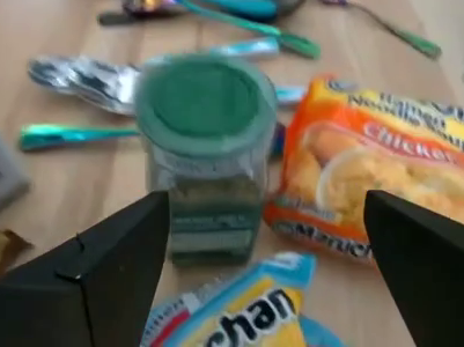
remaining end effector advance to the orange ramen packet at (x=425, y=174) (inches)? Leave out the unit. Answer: 2.1
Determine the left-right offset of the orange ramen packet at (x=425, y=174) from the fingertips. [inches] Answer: right by 3.0
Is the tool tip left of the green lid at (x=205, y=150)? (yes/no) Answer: No.
